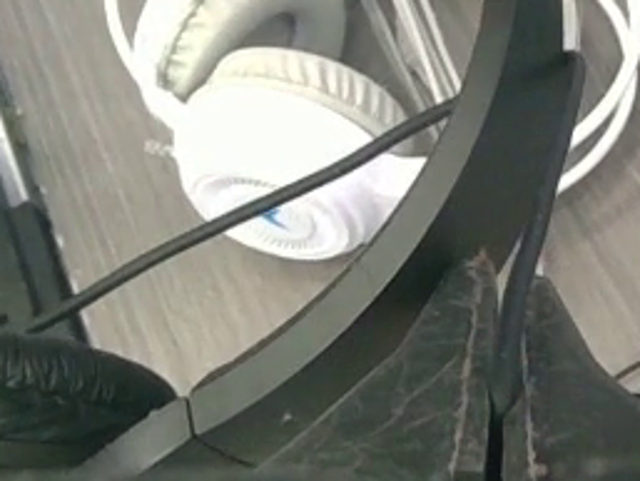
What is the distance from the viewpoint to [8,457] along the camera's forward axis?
0.160m

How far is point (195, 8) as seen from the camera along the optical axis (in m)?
0.462

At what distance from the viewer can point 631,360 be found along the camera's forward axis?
45.3 centimetres

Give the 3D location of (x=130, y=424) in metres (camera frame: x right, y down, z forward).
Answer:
(-0.026, 0.026, 0.165)

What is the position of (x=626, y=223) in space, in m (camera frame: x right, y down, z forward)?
(0.139, -0.008, 0.474)

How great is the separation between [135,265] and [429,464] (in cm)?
45.1

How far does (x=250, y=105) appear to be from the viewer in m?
0.442

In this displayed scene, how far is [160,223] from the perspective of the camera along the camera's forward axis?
55.0 centimetres

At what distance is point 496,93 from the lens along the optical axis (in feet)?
0.482

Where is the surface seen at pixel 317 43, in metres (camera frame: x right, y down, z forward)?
(0.000, -0.092, 0.505)

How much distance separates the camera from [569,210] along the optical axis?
0.485 meters

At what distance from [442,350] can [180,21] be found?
374mm

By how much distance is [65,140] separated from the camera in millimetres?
584

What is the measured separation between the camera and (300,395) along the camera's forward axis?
0.487ft
